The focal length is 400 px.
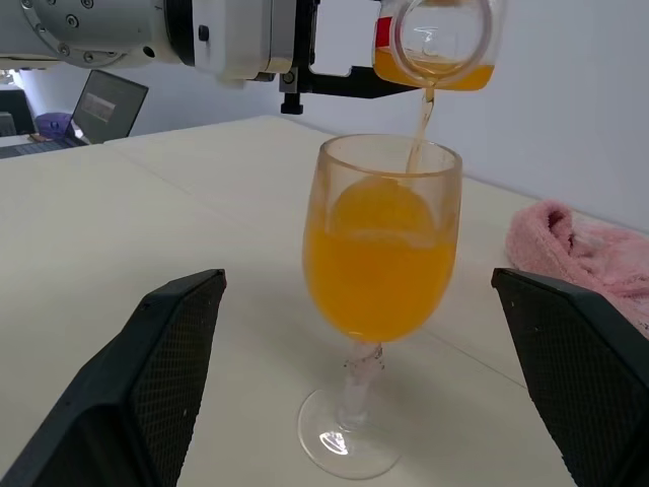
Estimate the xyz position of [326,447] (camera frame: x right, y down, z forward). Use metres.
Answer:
(0.005, 0.122, 0.234)

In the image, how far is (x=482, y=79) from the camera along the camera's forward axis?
0.608 feet

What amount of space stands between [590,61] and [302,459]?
59.0 cm

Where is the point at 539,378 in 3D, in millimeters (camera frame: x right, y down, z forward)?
(46, 29, 82)

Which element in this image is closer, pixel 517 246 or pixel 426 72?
pixel 426 72

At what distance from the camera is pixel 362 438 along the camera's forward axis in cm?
24.0

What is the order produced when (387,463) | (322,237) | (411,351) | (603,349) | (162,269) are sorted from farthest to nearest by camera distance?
1. (162,269)
2. (411,351)
3. (387,463)
4. (322,237)
5. (603,349)

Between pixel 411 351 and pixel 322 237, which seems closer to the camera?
pixel 322 237

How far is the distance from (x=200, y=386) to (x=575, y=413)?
7.2 cm

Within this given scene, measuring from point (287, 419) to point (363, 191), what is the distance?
16.2 centimetres

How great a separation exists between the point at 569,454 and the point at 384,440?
0.616 feet

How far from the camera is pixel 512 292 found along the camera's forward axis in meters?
0.095

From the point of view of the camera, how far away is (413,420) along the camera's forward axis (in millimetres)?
255

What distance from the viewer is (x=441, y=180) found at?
0.530 feet

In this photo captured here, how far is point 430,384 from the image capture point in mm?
281

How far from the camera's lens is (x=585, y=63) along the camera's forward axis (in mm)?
521

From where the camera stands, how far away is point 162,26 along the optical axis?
201 mm

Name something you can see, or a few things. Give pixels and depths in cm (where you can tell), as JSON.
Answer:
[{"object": "laptop", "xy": [97, 106], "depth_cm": 120.2}, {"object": "drink", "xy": [424, 122]}]
